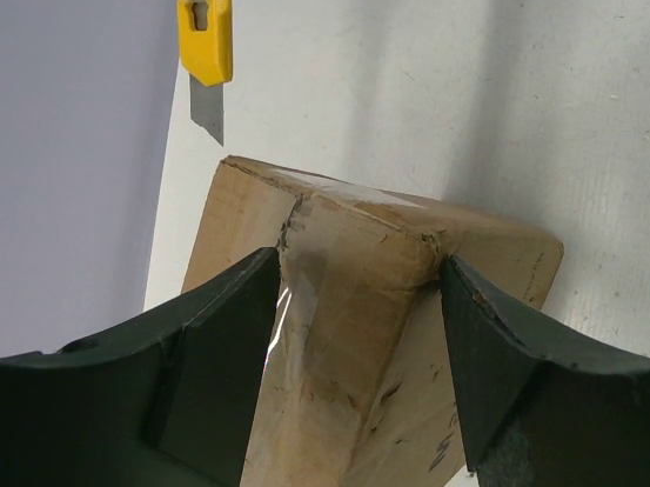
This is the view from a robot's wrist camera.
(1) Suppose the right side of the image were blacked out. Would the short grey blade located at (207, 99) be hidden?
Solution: no
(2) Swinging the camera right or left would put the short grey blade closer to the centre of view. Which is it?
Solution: left
